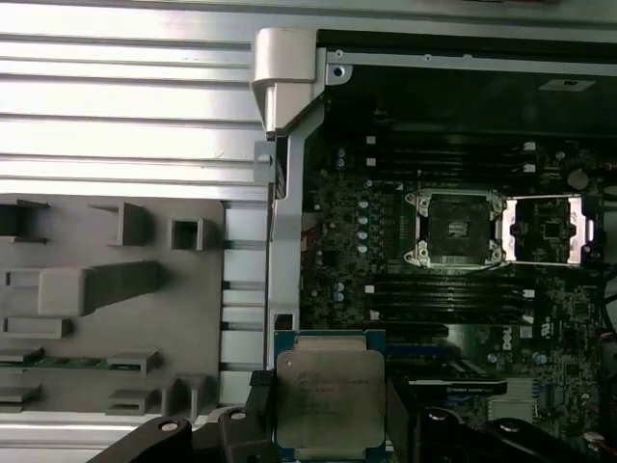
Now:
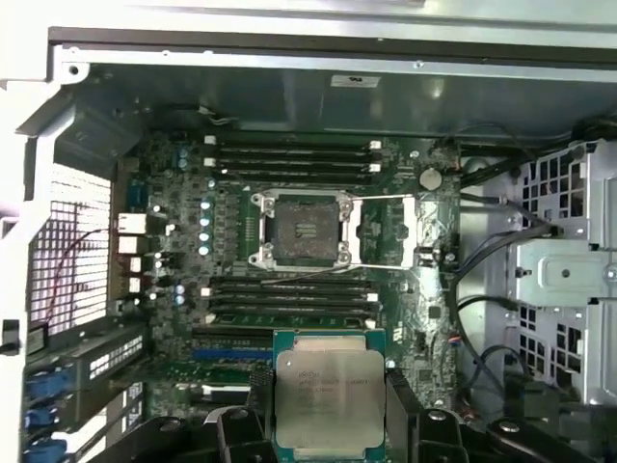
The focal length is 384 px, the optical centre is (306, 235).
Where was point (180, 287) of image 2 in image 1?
[340, 285]
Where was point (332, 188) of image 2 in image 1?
[482, 188]
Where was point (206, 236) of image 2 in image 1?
[365, 235]
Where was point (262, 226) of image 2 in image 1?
[418, 224]
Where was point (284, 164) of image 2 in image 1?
[437, 164]
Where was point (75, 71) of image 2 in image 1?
[338, 73]
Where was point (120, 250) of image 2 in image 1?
hidden
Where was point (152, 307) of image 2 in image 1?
[309, 304]
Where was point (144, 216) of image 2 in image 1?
[313, 214]
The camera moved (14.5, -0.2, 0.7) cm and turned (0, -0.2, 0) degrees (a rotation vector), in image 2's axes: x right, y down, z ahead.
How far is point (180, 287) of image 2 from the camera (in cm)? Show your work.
Same point in image 1: (340, 285)
Lens distortion: small
Without the rotation = (340, 285) rotated by (0, 0.2, 0) degrees = (341, 285)
Parallax in x = 341 - 180 = 161 px
Pixels from centre = 341 - 306 = 35 px
Depth = (focal length · move right - pixels from centre · move ahead) / parallax = (384 · 14.5 - 35 · 0.7) / 161 = (5568 - 24.5) / 161 = 5543.5 / 161 = 34.4 cm
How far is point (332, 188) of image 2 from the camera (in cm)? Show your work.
Same point in image 1: (482, 188)
Lens distortion: small
Without the rotation = (482, 188) rotated by (0, 0.2, 0) degrees = (484, 188)
Parallax in x = 484 - 332 = 152 px
Pixels from centre = 484 - 306 = 178 px
Depth = (focal length · move right - pixels from centre · move ahead) / parallax = (384 · 14.5 - 178 · 0.7) / 152 = (5568 - 124.6) / 152 = 5443.4 / 152 = 35.8 cm
